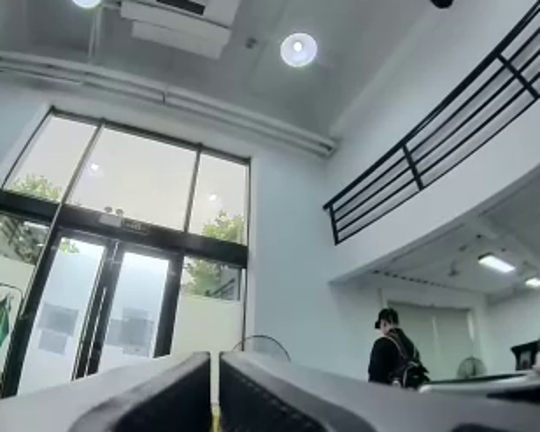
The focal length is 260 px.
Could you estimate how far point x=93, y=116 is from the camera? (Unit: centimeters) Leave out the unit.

339.4

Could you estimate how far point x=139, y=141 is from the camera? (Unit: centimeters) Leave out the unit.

366.3

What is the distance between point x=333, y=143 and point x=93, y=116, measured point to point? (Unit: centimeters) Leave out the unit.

399.8

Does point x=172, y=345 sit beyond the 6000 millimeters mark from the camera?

No

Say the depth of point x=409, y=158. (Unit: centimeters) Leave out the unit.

306.2

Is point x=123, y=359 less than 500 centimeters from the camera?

Yes

